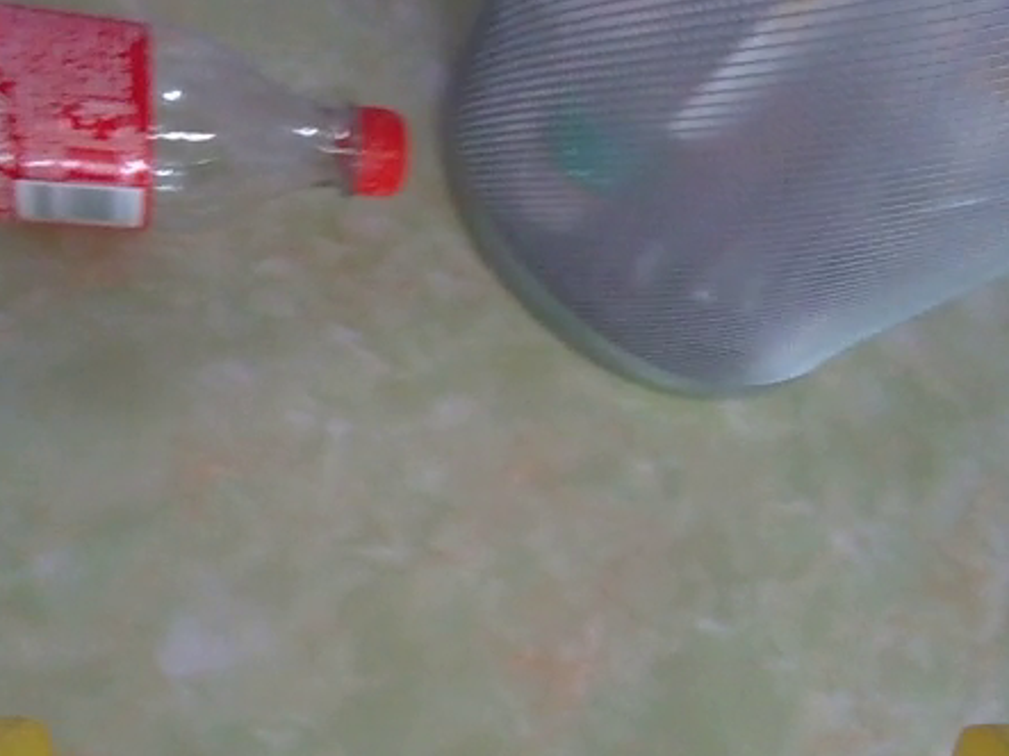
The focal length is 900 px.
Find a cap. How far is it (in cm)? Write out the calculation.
Location: (381, 169)
Endpoints: (381, 108), (381, 194)
Apparent size = 194 - 108 = 86 px
Real size ≈ 2.8 cm
Depth = focal length × real size / apparent size = 900 × 2.8 / 86 = 29.3 cm
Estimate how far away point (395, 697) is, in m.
0.28
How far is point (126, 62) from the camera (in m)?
0.25
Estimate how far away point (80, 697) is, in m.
0.25
